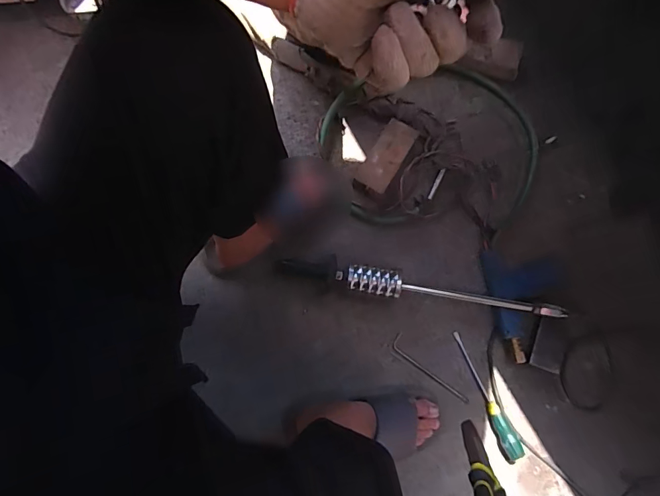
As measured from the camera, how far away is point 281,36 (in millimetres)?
836

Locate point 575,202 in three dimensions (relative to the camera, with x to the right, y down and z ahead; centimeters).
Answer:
(49.0, -9.1, 80.8)

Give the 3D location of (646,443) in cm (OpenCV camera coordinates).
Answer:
(57.8, 35.7, 73.9)

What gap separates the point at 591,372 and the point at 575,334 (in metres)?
0.08

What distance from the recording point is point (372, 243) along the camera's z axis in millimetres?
790

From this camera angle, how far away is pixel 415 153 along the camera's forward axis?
0.80 metres

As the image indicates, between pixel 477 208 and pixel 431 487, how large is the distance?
52.5 centimetres

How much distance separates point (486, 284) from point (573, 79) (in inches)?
23.76

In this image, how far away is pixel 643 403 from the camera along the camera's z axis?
740 mm

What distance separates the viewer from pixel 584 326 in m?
0.75

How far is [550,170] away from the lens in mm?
819

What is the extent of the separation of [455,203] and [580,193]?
0.837 ft

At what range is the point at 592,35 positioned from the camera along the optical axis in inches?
38.02

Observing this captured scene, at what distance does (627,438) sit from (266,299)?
0.71m

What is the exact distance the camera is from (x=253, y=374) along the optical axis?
73.4cm

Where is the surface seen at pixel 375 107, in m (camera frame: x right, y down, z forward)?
(0.092, -0.285, 0.820)

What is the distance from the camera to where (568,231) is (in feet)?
2.59

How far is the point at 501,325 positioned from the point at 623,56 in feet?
2.41

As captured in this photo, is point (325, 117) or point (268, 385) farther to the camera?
point (325, 117)
